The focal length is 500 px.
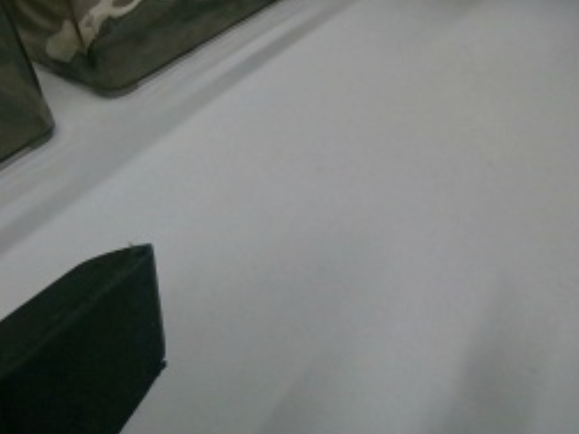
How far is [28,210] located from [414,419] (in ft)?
0.464

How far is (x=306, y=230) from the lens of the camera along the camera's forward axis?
0.570 ft

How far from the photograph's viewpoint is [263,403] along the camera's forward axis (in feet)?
0.439

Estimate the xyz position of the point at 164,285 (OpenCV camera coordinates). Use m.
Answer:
(-0.038, 0.021, 0.159)

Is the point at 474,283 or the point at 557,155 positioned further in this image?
the point at 557,155

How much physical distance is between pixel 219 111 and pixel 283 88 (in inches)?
1.27

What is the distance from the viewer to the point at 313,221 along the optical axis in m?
0.176

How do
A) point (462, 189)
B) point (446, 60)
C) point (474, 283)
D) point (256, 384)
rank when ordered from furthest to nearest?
point (446, 60) → point (462, 189) → point (474, 283) → point (256, 384)

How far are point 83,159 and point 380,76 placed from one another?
0.438 ft

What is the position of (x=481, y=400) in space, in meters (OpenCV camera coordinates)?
(0.054, 0.052, 0.132)

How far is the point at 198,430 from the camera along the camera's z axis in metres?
0.130

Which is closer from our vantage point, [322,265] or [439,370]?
[439,370]

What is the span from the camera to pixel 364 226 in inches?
6.90

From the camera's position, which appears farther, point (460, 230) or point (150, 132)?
point (150, 132)

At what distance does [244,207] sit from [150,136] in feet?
0.176

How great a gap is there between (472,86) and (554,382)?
0.150m

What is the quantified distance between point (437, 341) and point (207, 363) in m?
0.067

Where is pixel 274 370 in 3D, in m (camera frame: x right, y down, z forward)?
(-0.004, 0.043, 0.140)

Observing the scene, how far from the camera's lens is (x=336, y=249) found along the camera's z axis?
0.168 metres

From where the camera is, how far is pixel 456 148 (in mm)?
203

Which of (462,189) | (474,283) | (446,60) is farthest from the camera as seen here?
(446,60)

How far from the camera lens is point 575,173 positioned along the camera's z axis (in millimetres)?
194

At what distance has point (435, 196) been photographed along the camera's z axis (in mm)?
185
